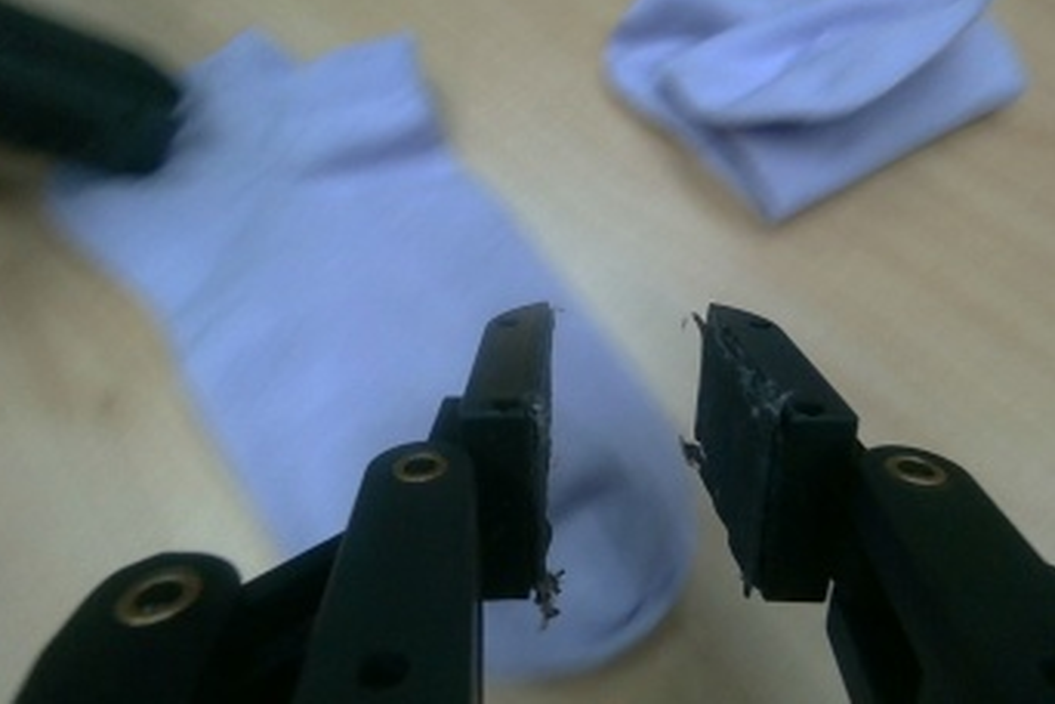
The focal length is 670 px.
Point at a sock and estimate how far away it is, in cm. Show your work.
Pixel: (322, 260)
Opposite edges: (238, 476), (545, 263)
Span in pixels = √((545 - 238)² + (476 - 263)²) = 374 px
Actual span ≈ 8.2 cm
Depth = focal length × actual span / span in pixels = 670 × 8.2 / 374 = 14.7 cm
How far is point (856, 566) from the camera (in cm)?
6.7
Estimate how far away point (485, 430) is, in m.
0.070
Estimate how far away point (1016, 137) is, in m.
0.180
